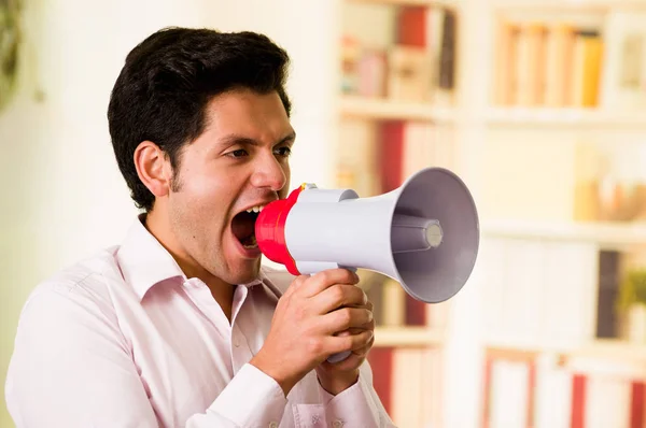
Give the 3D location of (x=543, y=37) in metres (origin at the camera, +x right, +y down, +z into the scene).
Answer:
(0.81, -0.65, 5.69)

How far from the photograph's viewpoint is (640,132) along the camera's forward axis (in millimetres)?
5918

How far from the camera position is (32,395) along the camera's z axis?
225cm

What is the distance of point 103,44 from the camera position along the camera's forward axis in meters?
6.00

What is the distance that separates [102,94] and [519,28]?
1.62 metres

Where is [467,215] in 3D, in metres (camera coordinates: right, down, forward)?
(0.21, 0.00, 2.27)

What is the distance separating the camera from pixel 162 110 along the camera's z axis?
265cm

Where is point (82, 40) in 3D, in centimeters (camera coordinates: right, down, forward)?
(-92, -66, 595)

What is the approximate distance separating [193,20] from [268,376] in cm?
428

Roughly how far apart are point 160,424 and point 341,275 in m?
0.38

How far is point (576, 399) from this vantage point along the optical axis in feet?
18.6

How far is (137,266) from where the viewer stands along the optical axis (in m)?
2.58

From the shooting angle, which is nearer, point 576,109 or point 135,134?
point 135,134

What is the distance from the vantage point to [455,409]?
5.80m

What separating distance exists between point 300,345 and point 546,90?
3.69 meters

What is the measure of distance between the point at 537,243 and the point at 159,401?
140 inches

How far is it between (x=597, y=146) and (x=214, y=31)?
346 centimetres

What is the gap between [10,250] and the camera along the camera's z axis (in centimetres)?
579

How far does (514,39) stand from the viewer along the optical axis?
18.8 ft

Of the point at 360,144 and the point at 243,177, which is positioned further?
the point at 360,144

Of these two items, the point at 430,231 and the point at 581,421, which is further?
the point at 581,421

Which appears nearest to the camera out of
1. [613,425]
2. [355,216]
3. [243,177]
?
[355,216]

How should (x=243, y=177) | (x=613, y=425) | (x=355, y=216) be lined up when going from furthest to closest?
(x=613, y=425) → (x=243, y=177) → (x=355, y=216)
